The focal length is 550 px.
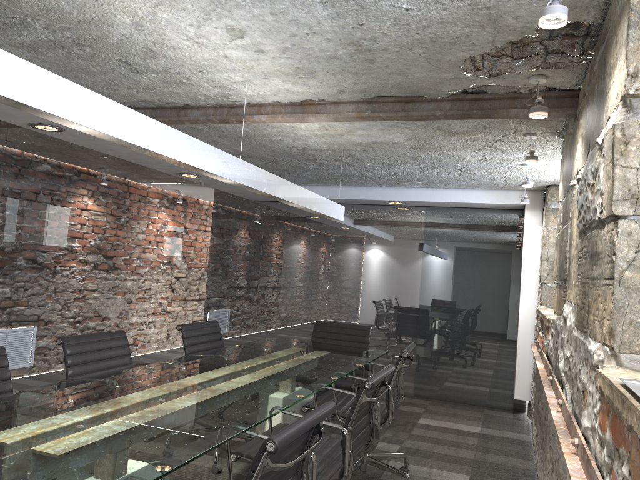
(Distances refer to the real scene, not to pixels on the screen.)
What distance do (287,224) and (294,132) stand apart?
2843mm

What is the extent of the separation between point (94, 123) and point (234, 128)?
6.75 feet

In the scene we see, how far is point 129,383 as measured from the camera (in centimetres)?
237

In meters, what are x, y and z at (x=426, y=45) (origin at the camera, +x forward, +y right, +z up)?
(2.14, 0.41, 0.75)

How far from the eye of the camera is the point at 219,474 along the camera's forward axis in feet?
10.8

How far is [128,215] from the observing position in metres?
5.33

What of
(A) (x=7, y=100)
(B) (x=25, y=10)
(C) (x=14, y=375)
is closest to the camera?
(A) (x=7, y=100)

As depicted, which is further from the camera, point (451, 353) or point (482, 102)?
point (451, 353)

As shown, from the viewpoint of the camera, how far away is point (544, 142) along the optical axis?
345 centimetres

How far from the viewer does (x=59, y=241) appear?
4.54 m

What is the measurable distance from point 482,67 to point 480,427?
345 centimetres

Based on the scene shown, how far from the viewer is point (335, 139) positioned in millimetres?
3780

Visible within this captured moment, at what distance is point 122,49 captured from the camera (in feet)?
7.95

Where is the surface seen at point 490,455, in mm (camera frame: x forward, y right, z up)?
(4026, 1242, -1569)

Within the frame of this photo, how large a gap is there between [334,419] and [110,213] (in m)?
2.74

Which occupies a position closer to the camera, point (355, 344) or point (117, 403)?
point (117, 403)

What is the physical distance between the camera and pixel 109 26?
2194 mm

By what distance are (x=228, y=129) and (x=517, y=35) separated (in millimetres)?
2190

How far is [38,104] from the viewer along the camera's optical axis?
58.5 inches

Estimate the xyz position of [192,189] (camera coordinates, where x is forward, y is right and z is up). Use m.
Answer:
(6.35, -1.46, 0.58)

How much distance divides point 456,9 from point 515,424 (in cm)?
417

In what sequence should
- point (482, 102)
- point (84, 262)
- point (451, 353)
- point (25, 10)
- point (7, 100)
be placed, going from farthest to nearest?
1. point (451, 353)
2. point (84, 262)
3. point (482, 102)
4. point (25, 10)
5. point (7, 100)

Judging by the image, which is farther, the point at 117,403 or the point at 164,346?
the point at 164,346
